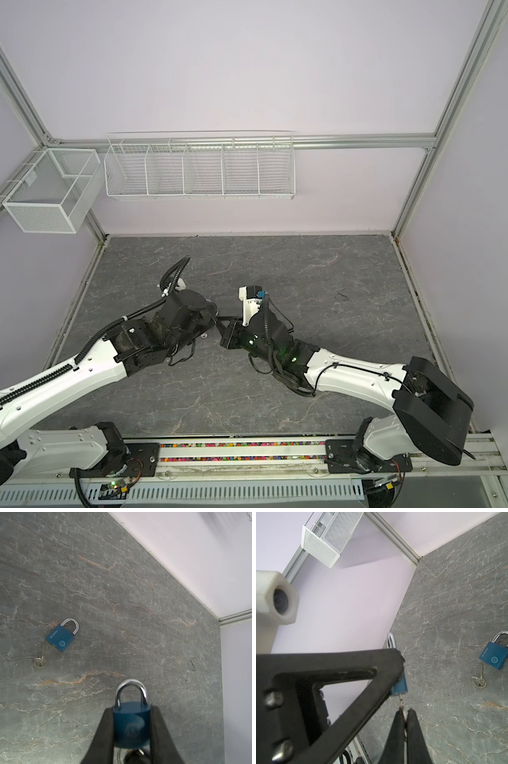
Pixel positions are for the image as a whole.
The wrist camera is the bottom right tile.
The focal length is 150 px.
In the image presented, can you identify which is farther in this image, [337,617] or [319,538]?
[337,617]

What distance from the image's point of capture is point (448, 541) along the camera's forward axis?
1.762 feet

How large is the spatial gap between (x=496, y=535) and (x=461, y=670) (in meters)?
0.343

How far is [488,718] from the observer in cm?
21.5

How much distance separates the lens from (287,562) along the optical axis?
54.2 centimetres

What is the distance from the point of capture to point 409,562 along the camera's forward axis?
724 millimetres

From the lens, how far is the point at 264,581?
0.119 m

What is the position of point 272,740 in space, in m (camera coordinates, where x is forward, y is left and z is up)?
(0.072, 0.044, -0.040)

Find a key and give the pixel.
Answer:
(402,705)

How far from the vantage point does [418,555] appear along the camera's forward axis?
2.311ft

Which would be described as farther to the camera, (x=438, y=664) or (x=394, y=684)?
(x=438, y=664)

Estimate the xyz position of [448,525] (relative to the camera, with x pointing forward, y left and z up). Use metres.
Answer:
(0.500, -0.241, 0.378)

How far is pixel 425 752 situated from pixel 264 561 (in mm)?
652

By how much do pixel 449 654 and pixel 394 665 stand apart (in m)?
0.279

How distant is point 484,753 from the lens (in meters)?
0.204

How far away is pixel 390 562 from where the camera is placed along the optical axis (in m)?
0.684

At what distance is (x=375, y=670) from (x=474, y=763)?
0.244m

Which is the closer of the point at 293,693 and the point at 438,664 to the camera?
the point at 293,693
